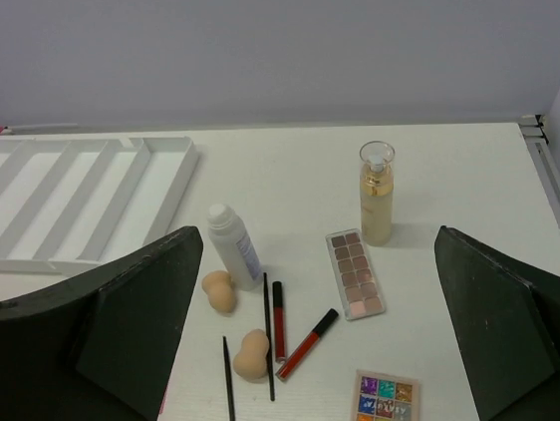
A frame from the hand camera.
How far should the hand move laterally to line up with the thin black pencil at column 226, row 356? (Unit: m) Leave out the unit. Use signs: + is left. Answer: 0.108
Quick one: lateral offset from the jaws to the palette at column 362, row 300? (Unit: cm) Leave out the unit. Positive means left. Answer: -5.9
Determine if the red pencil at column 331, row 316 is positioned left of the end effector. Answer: no
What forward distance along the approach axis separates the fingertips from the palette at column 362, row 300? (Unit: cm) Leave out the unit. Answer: 13.2
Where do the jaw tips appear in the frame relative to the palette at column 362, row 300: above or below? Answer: above
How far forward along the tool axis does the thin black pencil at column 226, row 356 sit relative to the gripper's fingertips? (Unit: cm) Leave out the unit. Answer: 6.7
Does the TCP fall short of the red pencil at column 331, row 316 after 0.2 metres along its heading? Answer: no
